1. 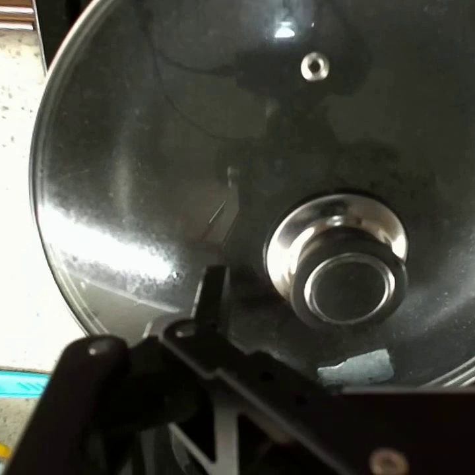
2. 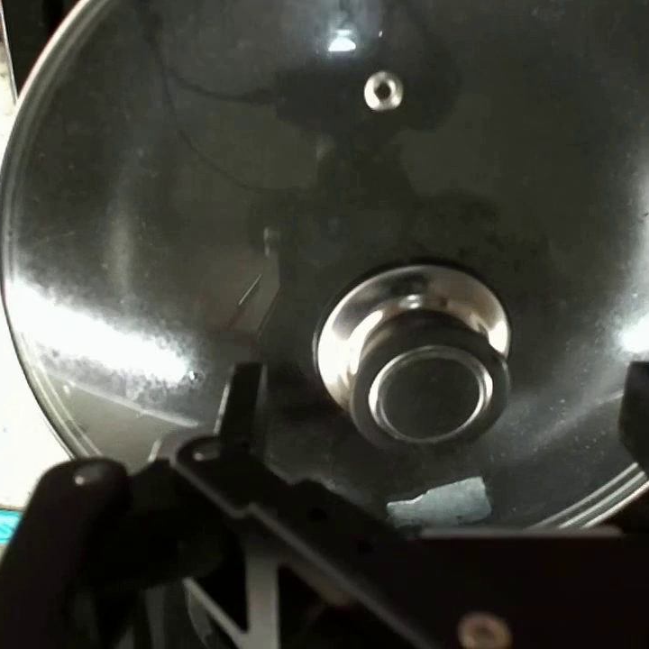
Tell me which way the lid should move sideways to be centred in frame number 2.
Left.
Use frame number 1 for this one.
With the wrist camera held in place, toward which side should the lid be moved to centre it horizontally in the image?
Left.
